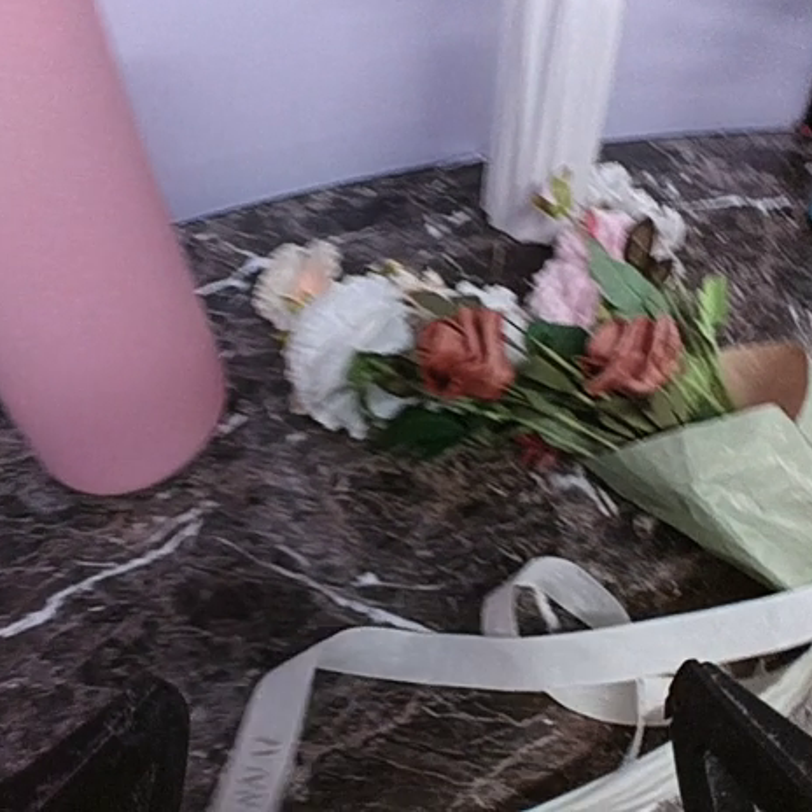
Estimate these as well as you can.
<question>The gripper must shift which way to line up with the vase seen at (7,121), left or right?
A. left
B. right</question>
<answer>A.</answer>
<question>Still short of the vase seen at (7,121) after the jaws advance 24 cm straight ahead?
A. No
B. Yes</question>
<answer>A.</answer>
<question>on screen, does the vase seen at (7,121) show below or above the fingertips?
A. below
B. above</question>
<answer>B.</answer>
